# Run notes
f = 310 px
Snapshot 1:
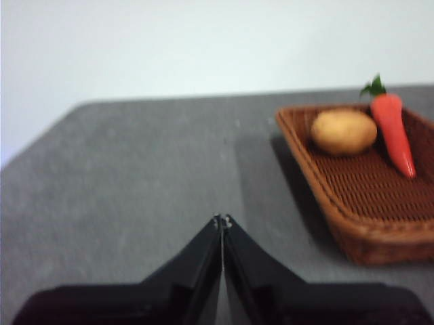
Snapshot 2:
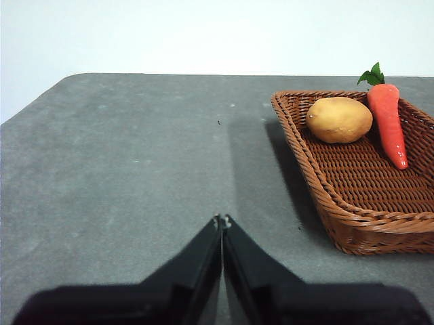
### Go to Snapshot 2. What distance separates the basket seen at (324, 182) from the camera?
~25.3cm

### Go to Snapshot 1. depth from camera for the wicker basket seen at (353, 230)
~22.3cm

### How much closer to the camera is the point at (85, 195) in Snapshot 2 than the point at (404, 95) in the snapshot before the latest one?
35.9cm

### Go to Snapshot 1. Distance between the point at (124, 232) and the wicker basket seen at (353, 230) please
~21.6cm

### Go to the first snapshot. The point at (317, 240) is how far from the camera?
~29.7cm

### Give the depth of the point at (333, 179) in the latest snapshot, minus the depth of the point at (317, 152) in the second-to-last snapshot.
-8.2cm

